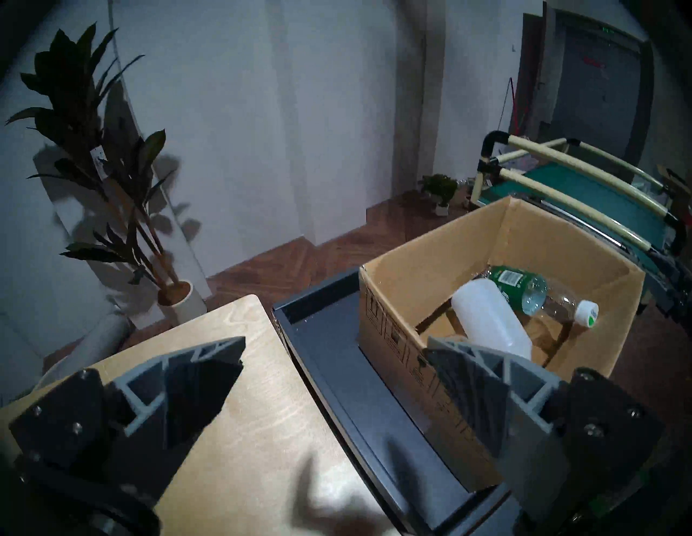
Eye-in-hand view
I need to know if the surface at x=299, y=81 is closer than 3 ft to the camera.
Answer: no
Which one is closer up, the surface at x=280, y=151 or the surface at x=541, y=109?
Answer: the surface at x=280, y=151
Depth to the surface at x=446, y=323, please.
Answer: 1.4 ft
Is the surface at x=373, y=191 farther from the camera than the surface at x=156, y=196, or is it the other way around?
Answer: the surface at x=373, y=191
the depth at the surface at x=217, y=295?
Answer: 6.0 ft
